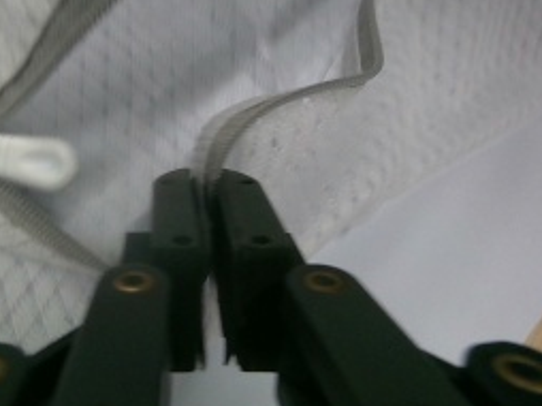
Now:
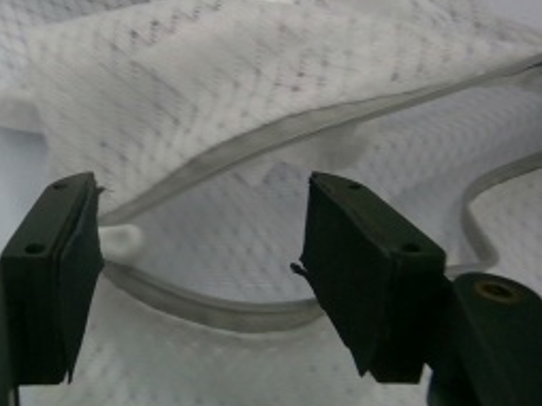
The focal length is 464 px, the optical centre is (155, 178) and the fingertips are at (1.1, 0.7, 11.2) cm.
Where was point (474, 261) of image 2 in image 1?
[357, 71]
